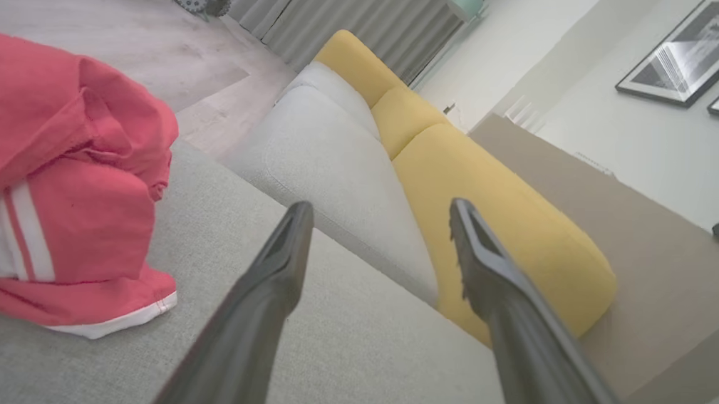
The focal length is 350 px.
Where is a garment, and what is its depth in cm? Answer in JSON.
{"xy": [50, 135], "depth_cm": 18.0}
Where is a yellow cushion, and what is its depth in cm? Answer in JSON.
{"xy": [446, 167], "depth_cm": 134.8}
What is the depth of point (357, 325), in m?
0.418
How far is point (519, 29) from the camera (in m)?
2.456
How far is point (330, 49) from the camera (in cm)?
280.2
